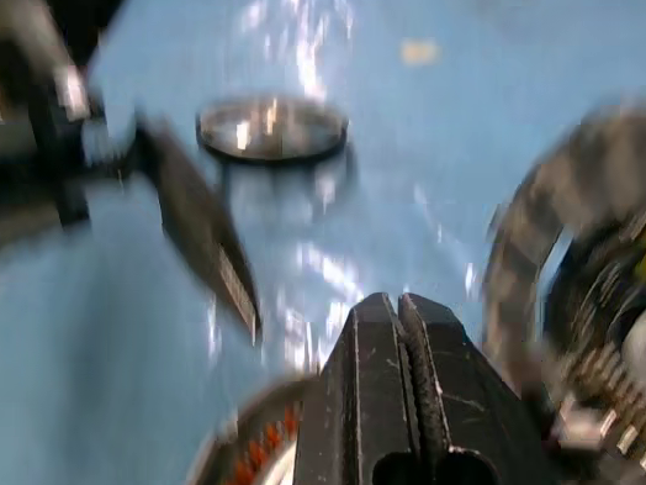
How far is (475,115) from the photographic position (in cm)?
29.4

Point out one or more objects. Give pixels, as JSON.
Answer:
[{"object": "flat silver ring", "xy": [274, 128]}]

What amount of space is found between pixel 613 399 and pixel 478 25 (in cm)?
35.4

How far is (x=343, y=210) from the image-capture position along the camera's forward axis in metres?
0.250

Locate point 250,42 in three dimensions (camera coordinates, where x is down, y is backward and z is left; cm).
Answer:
(-17.3, -42.7, 6.2)

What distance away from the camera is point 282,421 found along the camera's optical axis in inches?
5.72

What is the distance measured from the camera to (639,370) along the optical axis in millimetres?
95

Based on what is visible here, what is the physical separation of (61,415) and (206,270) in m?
0.105

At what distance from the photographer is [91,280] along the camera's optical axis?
0.802 ft

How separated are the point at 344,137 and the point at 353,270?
102mm

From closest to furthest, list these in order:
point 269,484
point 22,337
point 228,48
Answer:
point 269,484 < point 22,337 < point 228,48

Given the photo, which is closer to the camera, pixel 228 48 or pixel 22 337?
pixel 22 337

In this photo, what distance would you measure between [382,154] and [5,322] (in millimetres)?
212

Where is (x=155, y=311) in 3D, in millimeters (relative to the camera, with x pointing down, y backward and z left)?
(32, -222, 76)

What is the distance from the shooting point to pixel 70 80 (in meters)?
0.137

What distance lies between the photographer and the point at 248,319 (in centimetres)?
13.1

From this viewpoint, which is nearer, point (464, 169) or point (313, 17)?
point (464, 169)

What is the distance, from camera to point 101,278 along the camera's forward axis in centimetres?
24.4
